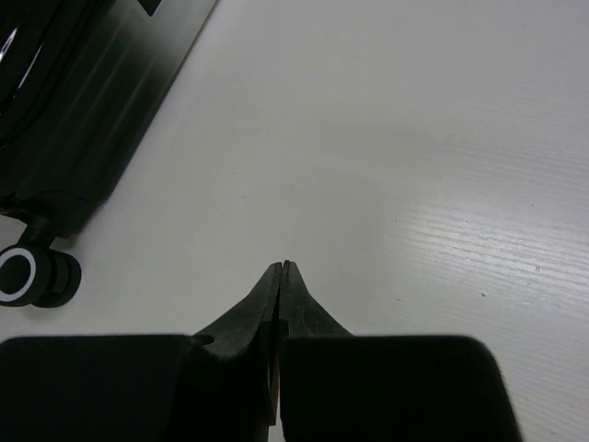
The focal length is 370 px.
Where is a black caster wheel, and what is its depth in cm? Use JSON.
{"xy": [25, 264], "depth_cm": 30.8}
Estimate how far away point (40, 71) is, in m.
0.26
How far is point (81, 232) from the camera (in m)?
0.36
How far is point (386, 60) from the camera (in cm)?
31.9
